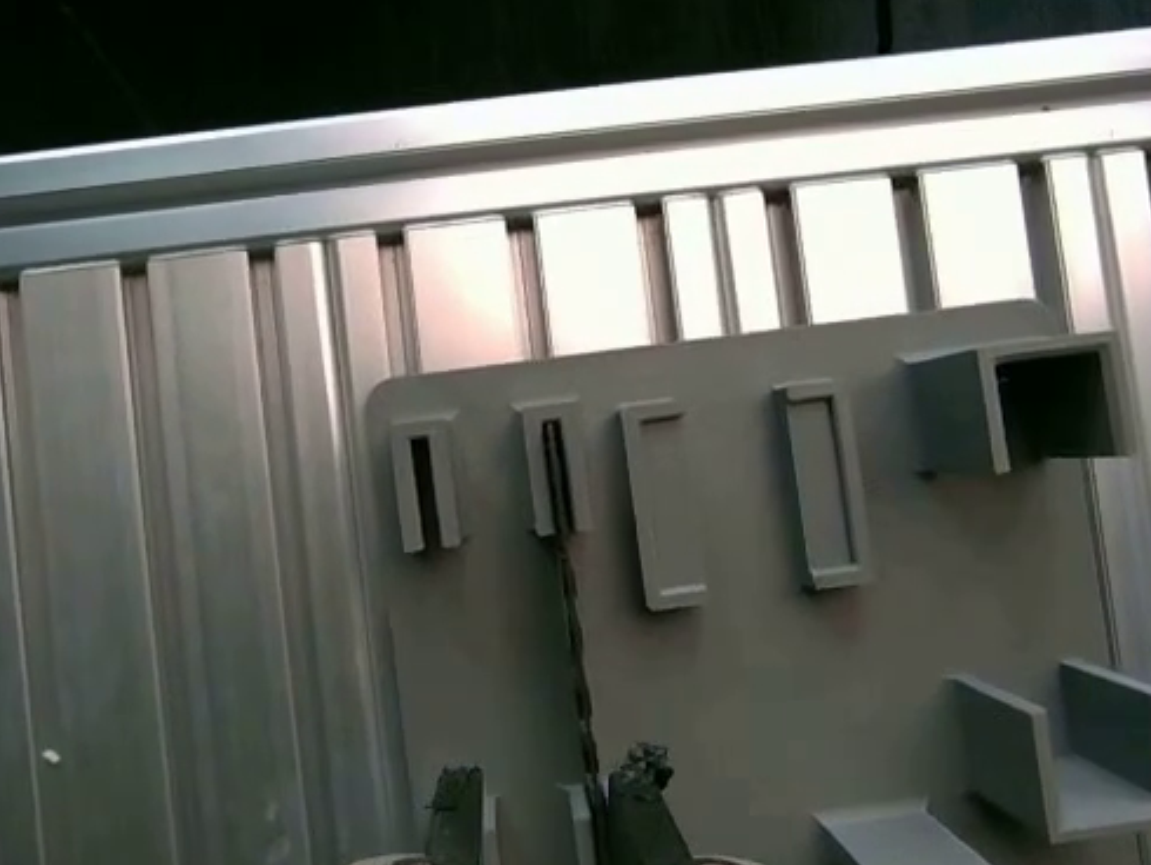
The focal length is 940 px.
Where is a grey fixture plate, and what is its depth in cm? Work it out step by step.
Position in the image: (797, 706)
Edge pixels: (405, 717), (1104, 627)
Apparent size = √((1104 - 405)² + (717 - 627)²) = 705 px
Real size ≈ 20.8 cm
Distance = focal length · real size / apparent size = 940 · 20.8 / 705 = 27.7 cm
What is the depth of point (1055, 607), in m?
0.273
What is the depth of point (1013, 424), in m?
0.276
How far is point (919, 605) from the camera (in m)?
0.273
